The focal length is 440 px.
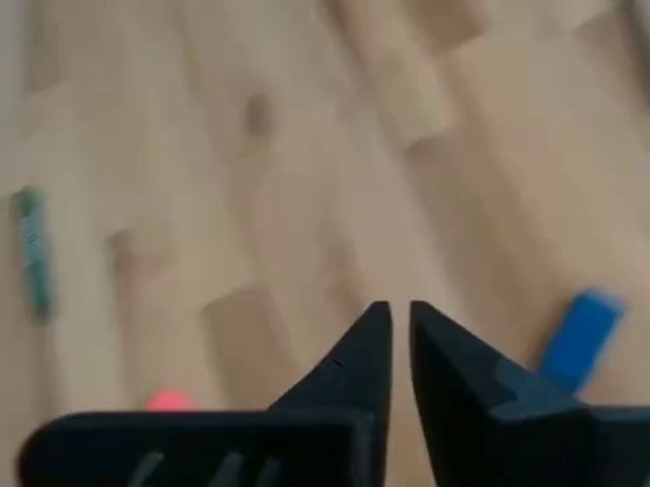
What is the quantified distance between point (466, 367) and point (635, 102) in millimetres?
236

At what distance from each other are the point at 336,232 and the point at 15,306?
0.196m

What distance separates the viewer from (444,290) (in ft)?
0.724

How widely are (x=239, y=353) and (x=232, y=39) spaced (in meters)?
0.203

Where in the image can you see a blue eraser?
[580, 333]

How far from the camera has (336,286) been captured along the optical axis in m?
0.234

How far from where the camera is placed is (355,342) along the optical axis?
80mm

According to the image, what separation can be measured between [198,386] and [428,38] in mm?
241

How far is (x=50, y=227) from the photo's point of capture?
28.3 cm

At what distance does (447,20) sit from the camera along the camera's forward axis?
26.4cm

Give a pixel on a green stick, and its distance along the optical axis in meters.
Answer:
[33,250], 0.281 meters

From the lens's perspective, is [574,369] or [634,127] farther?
[634,127]

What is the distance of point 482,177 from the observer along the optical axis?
0.232 m

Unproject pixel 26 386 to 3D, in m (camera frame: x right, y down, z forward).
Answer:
(-0.165, 0.079, 0.256)

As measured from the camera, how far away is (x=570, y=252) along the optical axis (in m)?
0.212

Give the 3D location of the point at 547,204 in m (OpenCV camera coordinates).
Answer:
(0.117, -0.020, 0.221)

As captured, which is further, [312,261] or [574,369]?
[312,261]

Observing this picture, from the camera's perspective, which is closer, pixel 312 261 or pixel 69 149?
pixel 312 261

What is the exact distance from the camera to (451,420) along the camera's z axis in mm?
70

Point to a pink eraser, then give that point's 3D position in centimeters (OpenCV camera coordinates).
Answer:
(171, 398), at (-8.0, 8.1, 23.6)
